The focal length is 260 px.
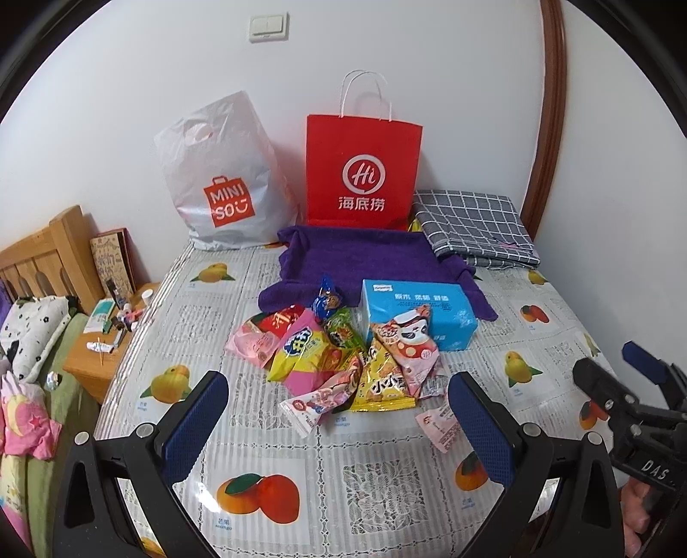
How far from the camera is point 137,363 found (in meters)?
0.289

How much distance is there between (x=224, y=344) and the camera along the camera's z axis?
0.338 meters

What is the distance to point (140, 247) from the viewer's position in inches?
25.28

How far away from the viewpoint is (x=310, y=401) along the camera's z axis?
0.243 meters

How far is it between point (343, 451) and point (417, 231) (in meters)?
0.473

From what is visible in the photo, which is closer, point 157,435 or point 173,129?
point 157,435

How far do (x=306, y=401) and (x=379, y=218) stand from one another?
0.428 metres

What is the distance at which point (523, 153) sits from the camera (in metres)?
0.564

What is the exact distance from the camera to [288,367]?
0.900ft

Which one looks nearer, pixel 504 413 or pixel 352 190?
pixel 504 413

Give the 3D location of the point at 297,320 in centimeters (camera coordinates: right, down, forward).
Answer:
(-5.2, 2.8, 32.7)

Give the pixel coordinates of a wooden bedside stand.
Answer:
(89, 363)

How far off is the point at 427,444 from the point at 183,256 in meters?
0.567

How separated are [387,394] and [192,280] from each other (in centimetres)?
39.0

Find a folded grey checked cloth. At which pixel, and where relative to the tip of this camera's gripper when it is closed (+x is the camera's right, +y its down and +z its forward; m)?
(472, 227), offset (0.326, -0.208, 0.438)

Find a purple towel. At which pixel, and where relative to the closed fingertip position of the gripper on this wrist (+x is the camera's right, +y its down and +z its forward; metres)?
(365, 262), offset (0.052, -0.105, 0.378)

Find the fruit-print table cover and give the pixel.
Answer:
(335, 480)

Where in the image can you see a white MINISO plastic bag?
[223, 180]

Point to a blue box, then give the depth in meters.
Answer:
(449, 313), 0.329 meters

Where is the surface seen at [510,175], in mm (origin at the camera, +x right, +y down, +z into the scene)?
(520, -372, 613)

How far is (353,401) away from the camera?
0.284 meters

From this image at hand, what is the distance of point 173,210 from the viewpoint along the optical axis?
1.945 ft

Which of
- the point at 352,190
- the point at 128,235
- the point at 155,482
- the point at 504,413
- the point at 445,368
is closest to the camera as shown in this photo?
the point at 155,482
